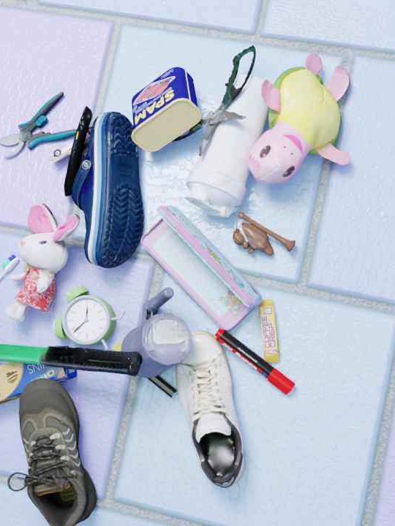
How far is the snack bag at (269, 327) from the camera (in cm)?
105.7
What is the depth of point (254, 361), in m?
1.034
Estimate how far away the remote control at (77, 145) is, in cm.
108.7
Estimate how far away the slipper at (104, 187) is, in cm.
108.3
